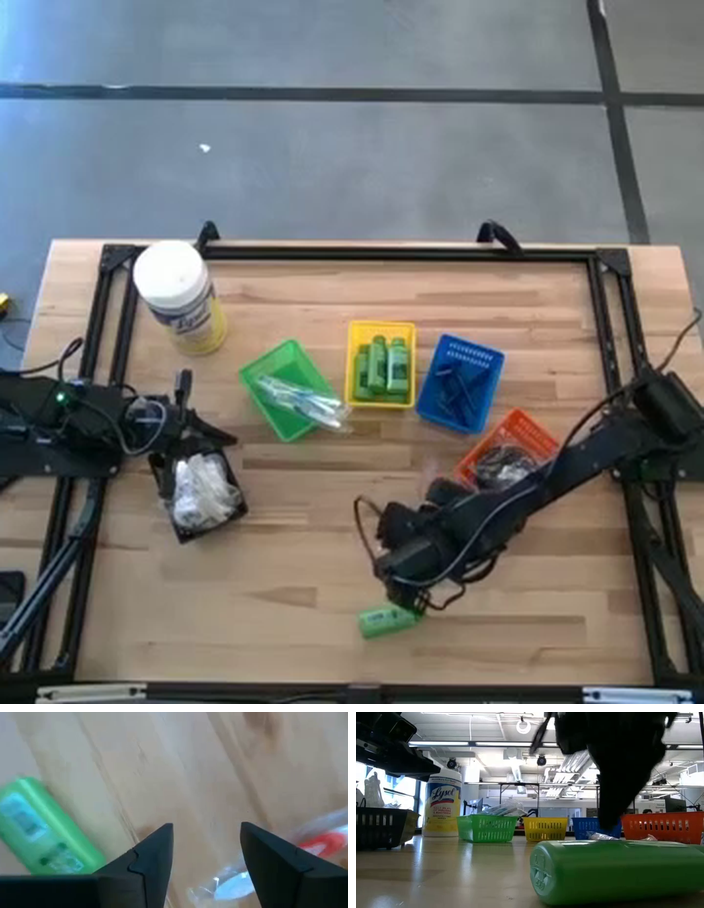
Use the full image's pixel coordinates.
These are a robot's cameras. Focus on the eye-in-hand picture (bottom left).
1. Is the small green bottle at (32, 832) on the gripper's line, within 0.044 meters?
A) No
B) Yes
A
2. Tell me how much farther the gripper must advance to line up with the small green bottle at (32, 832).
0.008 meters.
